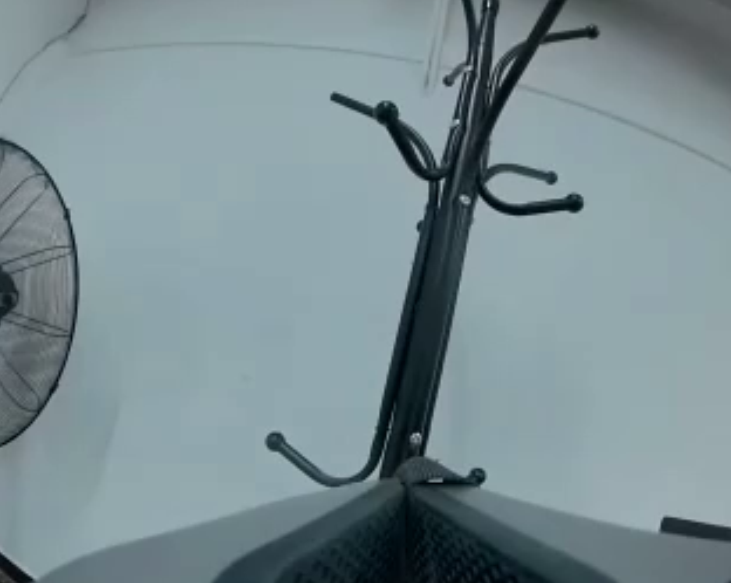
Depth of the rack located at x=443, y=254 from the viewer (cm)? Its depth is about 37.1 cm.
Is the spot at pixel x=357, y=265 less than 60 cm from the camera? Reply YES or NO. NO.
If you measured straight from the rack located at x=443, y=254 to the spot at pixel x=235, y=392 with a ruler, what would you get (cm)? I get 78.5 cm.
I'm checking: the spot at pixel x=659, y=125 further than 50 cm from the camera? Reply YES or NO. YES.
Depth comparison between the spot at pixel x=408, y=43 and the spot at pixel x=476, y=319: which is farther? The spot at pixel x=408, y=43, it's more distant.
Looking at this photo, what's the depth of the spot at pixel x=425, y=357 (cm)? The spot at pixel x=425, y=357 sits about 34.9 cm away.
